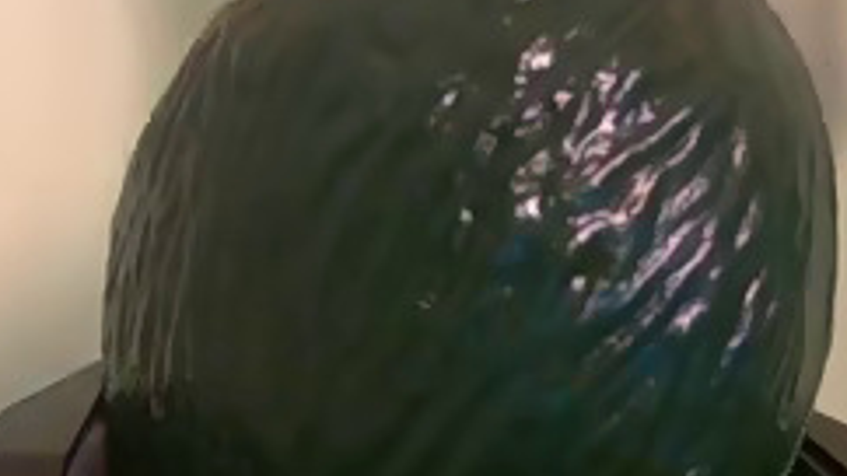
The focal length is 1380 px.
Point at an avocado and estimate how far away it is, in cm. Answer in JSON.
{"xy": [470, 327], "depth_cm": 9.2}
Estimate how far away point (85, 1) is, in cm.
20.5
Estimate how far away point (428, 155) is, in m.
0.093
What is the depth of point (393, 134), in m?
0.094
